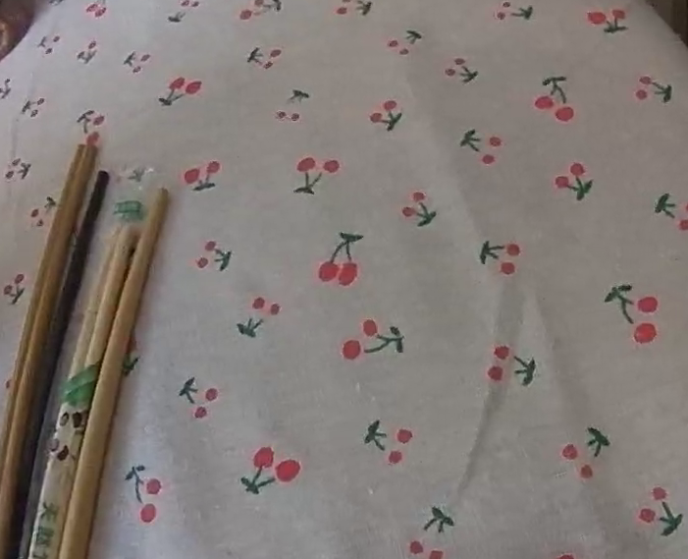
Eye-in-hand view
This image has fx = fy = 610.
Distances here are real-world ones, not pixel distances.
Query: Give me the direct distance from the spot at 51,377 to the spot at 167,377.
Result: about 4.7 cm
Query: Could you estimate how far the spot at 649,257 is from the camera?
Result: about 19.2 cm
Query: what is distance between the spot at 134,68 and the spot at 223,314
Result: about 13.1 cm
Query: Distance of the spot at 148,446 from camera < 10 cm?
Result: no
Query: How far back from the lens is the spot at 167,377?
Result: about 22.3 cm
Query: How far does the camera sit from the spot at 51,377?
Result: about 23.5 cm
